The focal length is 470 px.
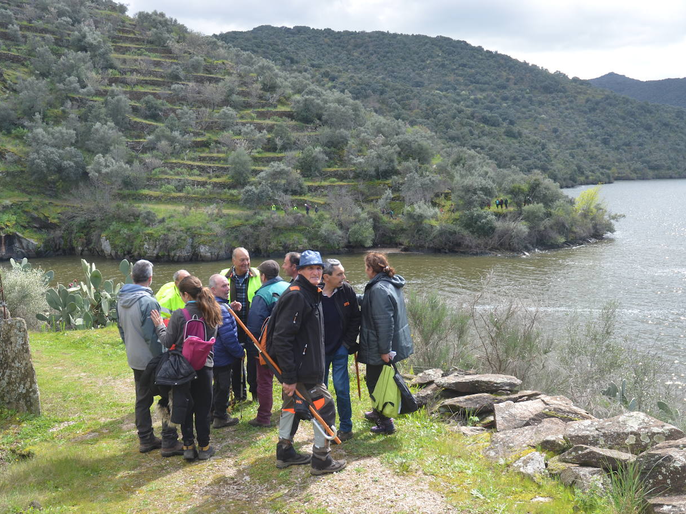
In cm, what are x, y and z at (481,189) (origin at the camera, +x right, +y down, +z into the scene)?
(1246, -608, 4218)

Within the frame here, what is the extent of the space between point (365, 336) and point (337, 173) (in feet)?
146

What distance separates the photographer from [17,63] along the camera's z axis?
173 ft

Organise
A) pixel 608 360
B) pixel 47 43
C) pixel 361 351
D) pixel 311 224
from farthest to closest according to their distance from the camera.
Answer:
pixel 47 43 > pixel 311 224 > pixel 608 360 > pixel 361 351

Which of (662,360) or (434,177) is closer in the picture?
(662,360)

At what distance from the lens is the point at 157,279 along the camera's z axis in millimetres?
30104

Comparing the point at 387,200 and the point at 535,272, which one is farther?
the point at 387,200

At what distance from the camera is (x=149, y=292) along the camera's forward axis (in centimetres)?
531

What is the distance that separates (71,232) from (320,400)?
133 feet

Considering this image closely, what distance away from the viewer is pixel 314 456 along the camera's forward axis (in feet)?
15.7

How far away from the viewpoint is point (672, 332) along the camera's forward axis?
18382 millimetres

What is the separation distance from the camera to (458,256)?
3842cm

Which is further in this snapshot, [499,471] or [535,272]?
[535,272]

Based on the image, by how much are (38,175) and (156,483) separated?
44423 mm

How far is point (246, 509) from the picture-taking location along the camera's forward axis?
419cm

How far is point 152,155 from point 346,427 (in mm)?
45801

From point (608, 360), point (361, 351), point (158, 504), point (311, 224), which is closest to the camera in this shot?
point (158, 504)

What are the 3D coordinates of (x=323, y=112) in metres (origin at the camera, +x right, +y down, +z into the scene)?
(-2.30, -17.34, 56.24)

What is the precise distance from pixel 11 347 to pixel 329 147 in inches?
1898

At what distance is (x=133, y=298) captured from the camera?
204 inches

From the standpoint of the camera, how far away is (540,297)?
22173 millimetres

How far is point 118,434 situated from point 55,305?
10024 millimetres

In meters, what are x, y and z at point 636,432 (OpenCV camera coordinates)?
(2.98, 1.79, 4.76)
